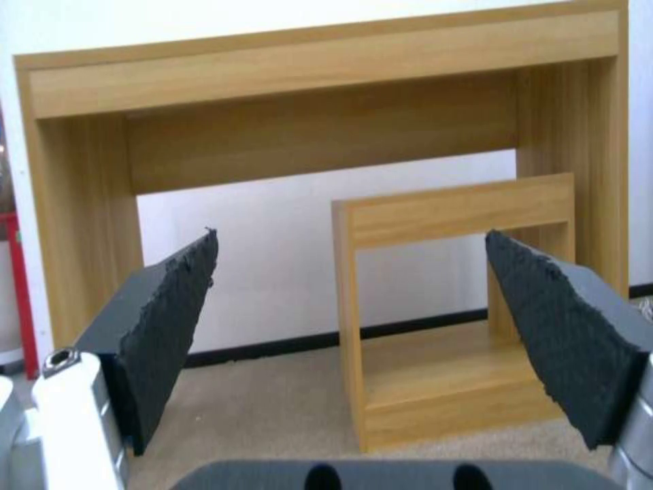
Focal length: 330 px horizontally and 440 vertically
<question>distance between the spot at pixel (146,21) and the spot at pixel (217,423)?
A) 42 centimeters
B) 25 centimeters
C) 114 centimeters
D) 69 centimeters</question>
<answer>C</answer>
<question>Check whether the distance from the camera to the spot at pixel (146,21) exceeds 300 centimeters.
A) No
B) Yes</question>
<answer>A</answer>
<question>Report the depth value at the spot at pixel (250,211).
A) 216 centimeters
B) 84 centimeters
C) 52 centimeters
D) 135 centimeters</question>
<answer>D</answer>
